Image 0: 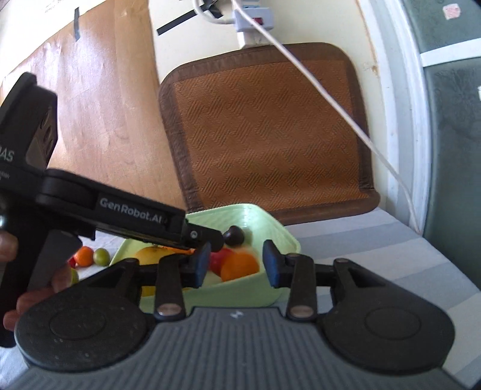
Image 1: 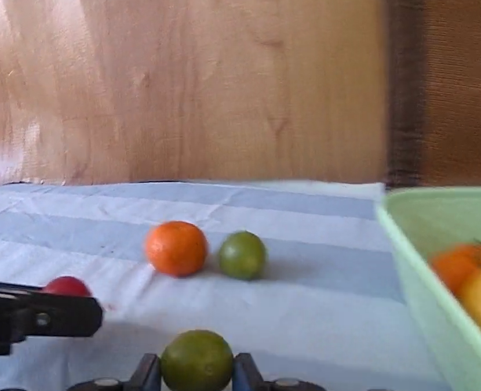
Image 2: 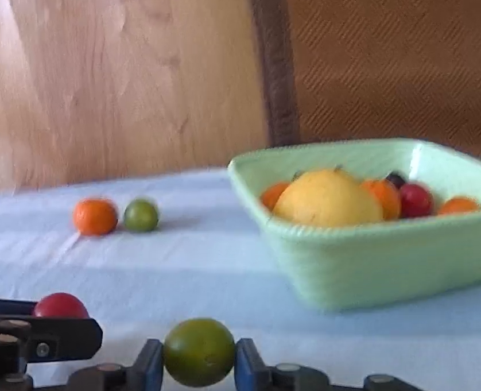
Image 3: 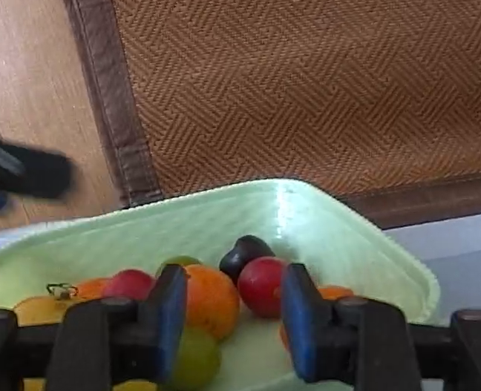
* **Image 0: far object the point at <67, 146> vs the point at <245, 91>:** The point at <67, 146>
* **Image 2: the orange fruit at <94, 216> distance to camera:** 34 cm
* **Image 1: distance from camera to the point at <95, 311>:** 17 cm
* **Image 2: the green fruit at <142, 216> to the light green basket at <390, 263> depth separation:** 14 cm
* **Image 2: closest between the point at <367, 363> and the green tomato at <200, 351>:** The green tomato at <200, 351>
